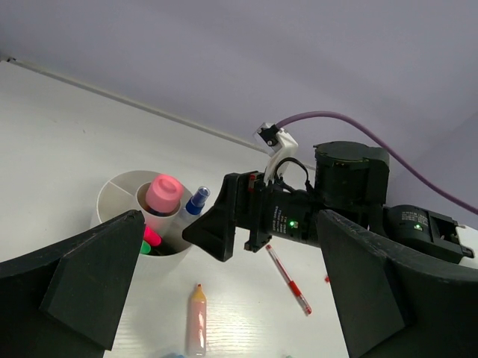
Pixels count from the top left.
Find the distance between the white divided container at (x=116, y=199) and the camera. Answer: 0.404 metres
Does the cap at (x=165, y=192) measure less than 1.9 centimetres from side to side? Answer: No
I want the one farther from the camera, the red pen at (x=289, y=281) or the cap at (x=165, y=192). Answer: The red pen
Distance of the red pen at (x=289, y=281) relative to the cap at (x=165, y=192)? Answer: 0.324 metres
